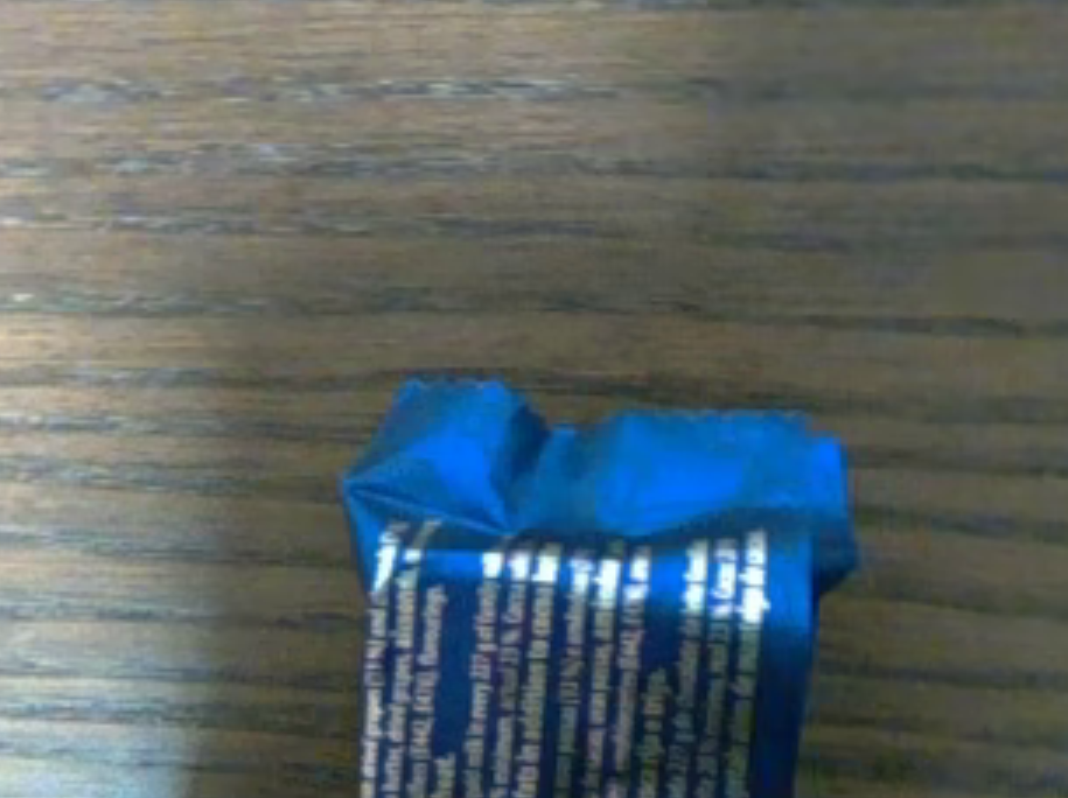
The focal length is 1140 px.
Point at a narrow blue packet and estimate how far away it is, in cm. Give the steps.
Pixel: (604, 565)
Edge pixels: (362, 780), (793, 780)
Span in pixels = 793 - 362 = 431 px
Actual span: about 3.1 cm
Depth = focal length * actual span / span in pixels = 1140 * 3.1 / 431 = 8.2 cm
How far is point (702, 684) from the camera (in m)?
0.080
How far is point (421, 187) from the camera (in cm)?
9.6
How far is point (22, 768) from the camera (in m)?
0.104
